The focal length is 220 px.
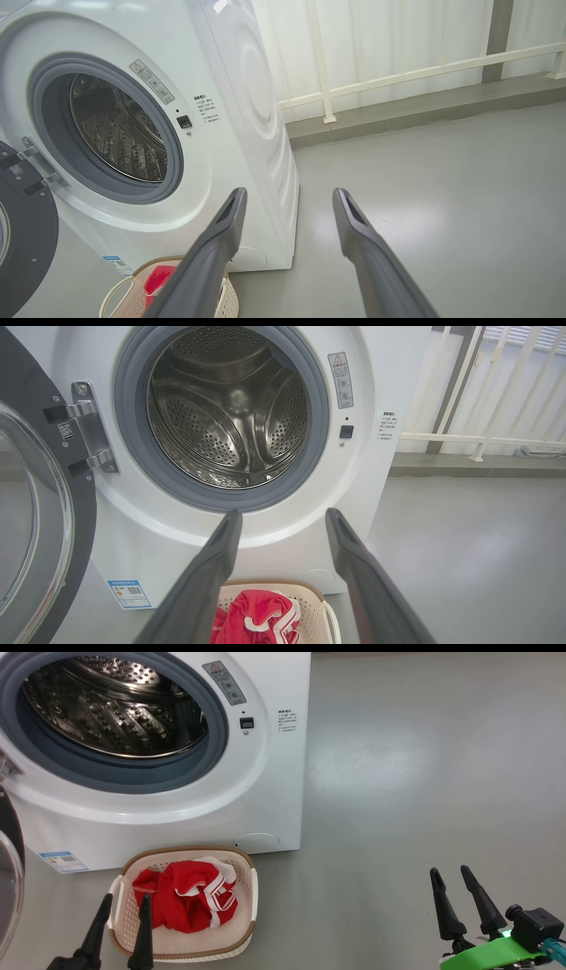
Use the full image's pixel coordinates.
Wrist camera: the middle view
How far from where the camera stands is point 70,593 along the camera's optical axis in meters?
0.288

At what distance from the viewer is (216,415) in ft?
2.069

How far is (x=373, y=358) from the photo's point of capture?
12.11 inches

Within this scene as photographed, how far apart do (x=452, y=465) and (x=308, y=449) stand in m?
1.384

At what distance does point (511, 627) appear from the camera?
20.80 inches

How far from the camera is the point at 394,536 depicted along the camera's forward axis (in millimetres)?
849

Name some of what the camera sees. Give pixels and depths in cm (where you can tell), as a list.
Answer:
- door (40, 511)
- basket (309, 600): 46.0 cm

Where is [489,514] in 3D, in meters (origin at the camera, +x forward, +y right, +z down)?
(0.988, 0.986, 0.160)

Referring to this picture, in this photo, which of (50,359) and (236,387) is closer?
(50,359)

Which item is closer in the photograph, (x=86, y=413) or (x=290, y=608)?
(x=86, y=413)

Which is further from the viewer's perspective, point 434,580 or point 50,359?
point 434,580

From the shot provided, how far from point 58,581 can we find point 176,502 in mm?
202

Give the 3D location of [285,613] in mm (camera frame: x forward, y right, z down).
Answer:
(392, 5, 246)

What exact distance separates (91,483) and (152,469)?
0.280ft

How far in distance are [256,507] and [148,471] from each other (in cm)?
20.1

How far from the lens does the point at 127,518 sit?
0.382m

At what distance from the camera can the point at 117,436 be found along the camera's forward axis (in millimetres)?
332

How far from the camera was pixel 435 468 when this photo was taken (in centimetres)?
131.1
